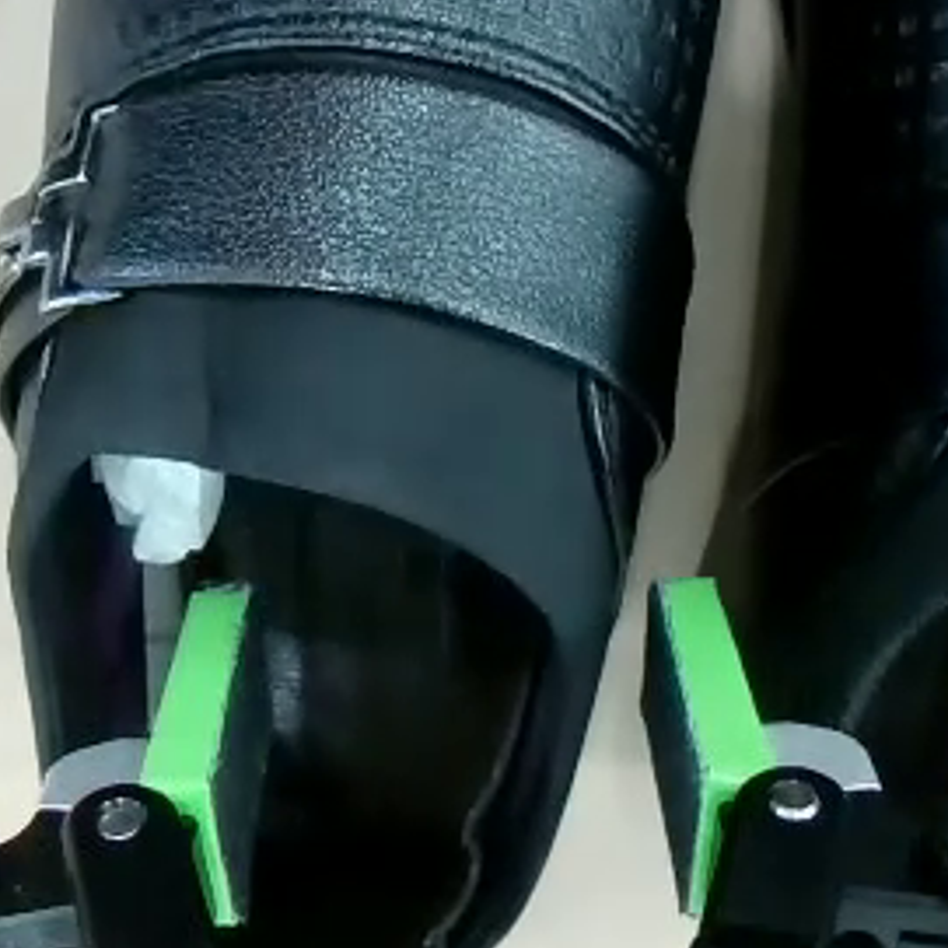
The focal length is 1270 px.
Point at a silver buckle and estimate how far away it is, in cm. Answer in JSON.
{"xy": [40, 225], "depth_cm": 12.7}
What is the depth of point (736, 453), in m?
0.218
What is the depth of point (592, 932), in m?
0.261
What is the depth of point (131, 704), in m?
0.145
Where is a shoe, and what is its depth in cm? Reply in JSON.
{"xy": [344, 288], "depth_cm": 11.2}
